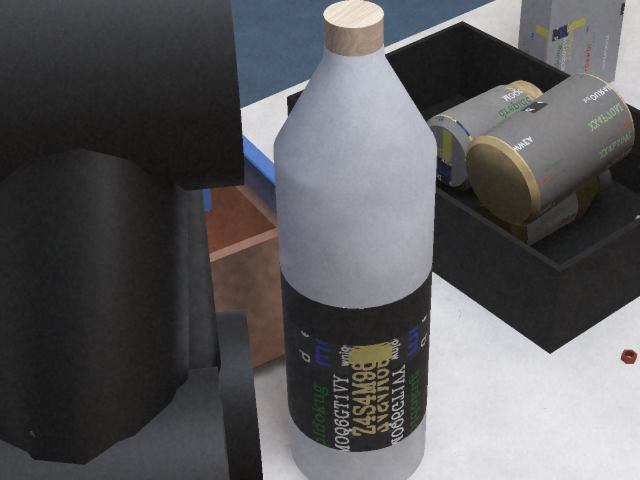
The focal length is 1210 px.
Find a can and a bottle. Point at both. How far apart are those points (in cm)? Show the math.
Can: pixel (549, 148), depth ≈ 85.7 cm
Bottle: pixel (356, 258), depth ≈ 64.4 cm
Gap across the image ≈ 16.1 cm
Depth gap = 85.7 − 64.4 = 21.3 cm
Straight-line distance = √(gap across the image² + depth gap²) = √(16.1² + 21.3²) = 26.7 cm
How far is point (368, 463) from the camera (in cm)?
74.3
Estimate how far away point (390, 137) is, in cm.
61.8
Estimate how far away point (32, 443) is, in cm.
35.3
